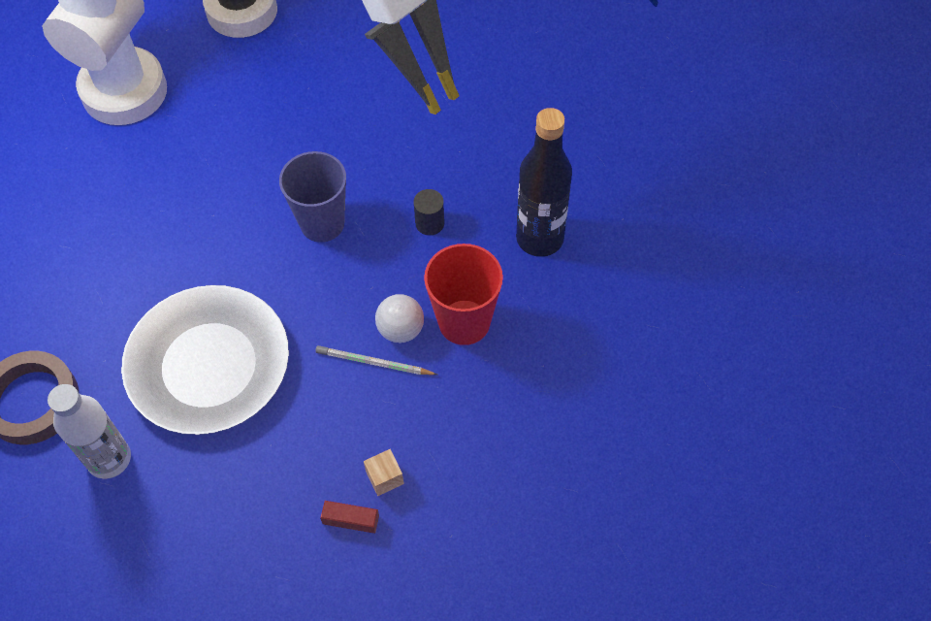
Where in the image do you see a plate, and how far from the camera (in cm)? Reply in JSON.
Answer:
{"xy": [205, 359], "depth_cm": 133.6}

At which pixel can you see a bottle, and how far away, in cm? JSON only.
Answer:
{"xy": [544, 188], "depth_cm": 128.1}

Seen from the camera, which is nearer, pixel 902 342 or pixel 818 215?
pixel 902 342

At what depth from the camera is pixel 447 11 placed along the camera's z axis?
1603 millimetres

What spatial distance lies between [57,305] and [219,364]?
221 millimetres

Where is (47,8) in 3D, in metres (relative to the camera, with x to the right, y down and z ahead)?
(-0.592, -0.427, 1.612)

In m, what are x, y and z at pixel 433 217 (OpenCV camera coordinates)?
(-0.040, -0.113, 1.388)

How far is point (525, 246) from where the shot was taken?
4.589 feet

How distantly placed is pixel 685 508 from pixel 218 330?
22.73 inches

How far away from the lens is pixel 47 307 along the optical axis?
4.516 ft

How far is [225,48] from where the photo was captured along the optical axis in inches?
61.94

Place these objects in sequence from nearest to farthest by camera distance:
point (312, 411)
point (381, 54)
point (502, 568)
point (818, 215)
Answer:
1. point (502, 568)
2. point (312, 411)
3. point (818, 215)
4. point (381, 54)

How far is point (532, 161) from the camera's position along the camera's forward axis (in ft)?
4.159

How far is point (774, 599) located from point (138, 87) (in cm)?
100.5

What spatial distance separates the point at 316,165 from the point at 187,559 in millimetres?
484

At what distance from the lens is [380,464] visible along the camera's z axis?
4.071ft

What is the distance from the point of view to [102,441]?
1.201m

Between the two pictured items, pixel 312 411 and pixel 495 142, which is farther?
pixel 495 142

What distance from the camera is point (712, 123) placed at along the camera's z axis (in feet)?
4.929
